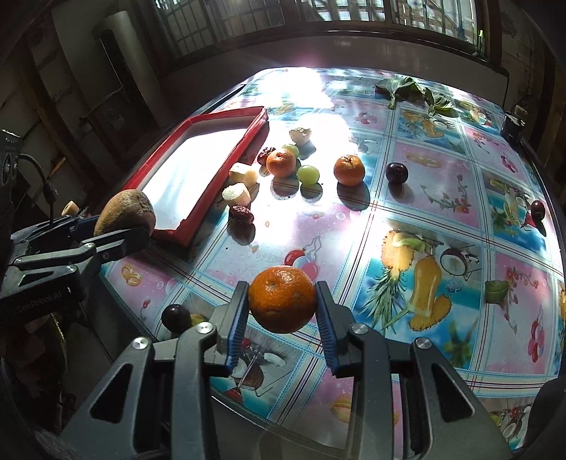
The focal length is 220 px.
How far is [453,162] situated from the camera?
22.6cm

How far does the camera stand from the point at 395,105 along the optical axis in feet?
1.122

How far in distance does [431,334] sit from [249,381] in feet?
0.491

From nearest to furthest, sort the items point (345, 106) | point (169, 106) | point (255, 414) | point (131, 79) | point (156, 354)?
point (156, 354) < point (255, 414) < point (345, 106) < point (131, 79) < point (169, 106)

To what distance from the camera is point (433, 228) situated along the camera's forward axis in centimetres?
18.3

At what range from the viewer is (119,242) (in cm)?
11.6

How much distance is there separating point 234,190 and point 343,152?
15.6cm

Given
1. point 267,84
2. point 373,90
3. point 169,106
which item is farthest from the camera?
point 169,106

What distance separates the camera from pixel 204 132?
16.04 inches

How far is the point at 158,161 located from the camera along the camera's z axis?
0.370m

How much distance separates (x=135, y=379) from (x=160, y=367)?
15 mm

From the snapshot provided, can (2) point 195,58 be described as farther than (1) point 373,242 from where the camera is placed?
Yes

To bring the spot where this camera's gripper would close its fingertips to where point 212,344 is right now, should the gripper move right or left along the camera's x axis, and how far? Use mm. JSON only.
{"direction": "left", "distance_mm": 27}

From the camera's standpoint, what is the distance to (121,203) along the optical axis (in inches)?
4.80

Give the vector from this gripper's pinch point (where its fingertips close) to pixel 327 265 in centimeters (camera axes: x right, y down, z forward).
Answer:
(4.1, -0.8, 6.0)

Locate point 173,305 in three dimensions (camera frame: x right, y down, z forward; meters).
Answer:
(-0.095, 0.065, 0.170)

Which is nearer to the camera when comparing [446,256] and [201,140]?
[446,256]

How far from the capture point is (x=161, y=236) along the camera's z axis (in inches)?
8.84

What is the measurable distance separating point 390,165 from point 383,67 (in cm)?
119.6

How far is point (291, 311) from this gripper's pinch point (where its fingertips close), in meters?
0.031

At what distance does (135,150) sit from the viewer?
4.662 ft

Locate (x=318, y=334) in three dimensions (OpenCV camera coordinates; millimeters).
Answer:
(30, 79, 154)

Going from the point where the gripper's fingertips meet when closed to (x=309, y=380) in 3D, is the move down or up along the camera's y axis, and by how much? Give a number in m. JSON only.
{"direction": "down", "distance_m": 0.073}

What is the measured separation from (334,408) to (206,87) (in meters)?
1.972

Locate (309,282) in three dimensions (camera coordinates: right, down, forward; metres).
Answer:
(0.015, 0.025, 0.110)

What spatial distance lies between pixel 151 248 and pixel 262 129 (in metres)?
0.270

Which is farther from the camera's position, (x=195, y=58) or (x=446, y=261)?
(x=195, y=58)
